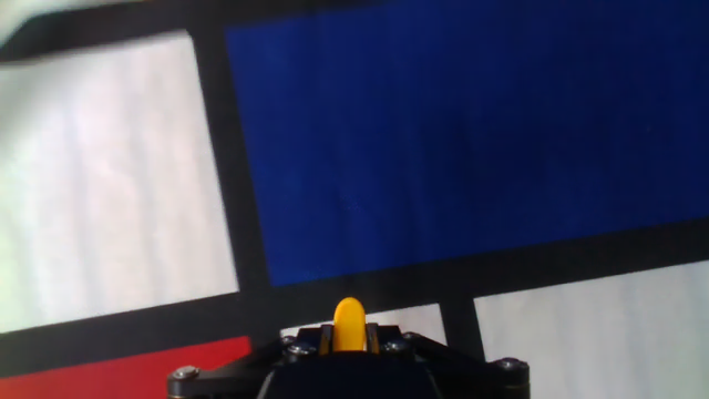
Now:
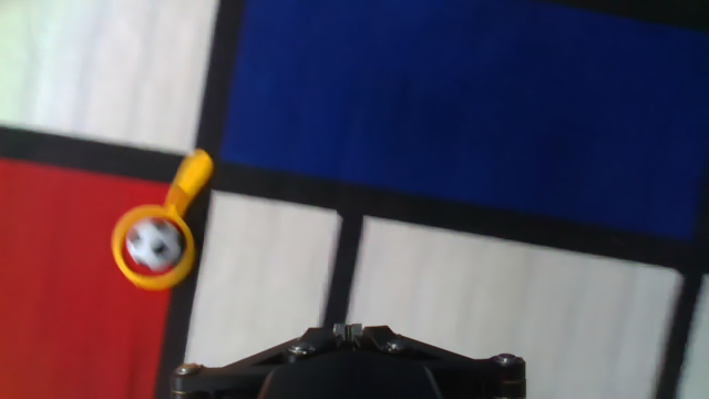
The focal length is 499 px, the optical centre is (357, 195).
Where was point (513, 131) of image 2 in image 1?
[612, 127]
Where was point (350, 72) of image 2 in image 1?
[391, 128]
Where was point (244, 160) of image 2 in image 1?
[302, 275]
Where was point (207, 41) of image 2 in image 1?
[213, 152]
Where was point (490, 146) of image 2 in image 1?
[591, 156]
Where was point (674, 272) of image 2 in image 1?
out of view
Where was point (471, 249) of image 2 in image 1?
[615, 288]
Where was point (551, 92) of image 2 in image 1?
[639, 66]
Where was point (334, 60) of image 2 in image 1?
[367, 121]
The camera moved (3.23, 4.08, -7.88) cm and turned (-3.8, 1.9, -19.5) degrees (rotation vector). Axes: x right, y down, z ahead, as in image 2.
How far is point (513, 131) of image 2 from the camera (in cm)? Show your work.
Match in image 1: (612, 127)
Lens distortion: small
Corrected for the turn = (612, 127) rotated by (3.8, -1.9, 19.5) degrees = (606, 181)
Parallax in x = 606 - 513 = 93 px
Pixels from centre = 606 - 357 = 249 px
Depth = (focal length * move right - pixels from centre * move ahead) / parallax = (499 * 3.23 - 249 * (-7.88)) / 93 = (1611.77 - (-1962.12)) / 93 = 3573.89 / 93 = 38.4 cm
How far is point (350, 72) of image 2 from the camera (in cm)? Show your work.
Match in image 1: (391, 128)
Lens distortion: small
Corrected for the turn = (391, 128) rotated by (3.8, -1.9, 19.5) degrees = (401, 107)
Parallax in x = 401 - 350 = 51 px
Pixels from centre = 401 - 357 = 44 px
Depth = (focal length * move right - pixels from centre * move ahead) / parallax = (499 * 3.23 - 44 * (-7.88)) / 51 = (1611.77 - (-346.72)) / 51 = 1958.49 / 51 = 38.4 cm
